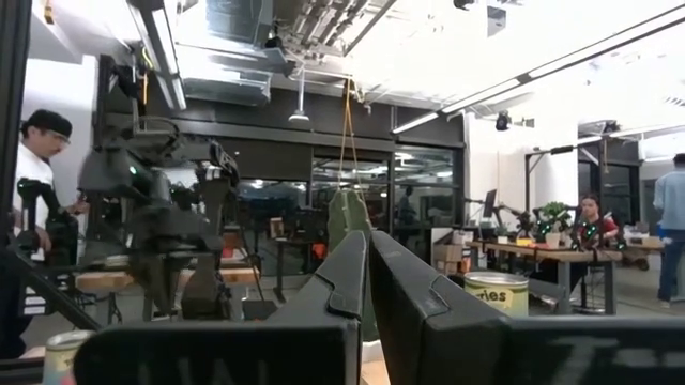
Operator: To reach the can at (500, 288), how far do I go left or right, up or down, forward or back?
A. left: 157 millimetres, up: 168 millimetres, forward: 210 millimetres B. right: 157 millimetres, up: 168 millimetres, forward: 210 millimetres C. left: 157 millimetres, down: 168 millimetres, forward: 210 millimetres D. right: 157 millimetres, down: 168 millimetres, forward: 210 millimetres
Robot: D. right: 157 millimetres, down: 168 millimetres, forward: 210 millimetres
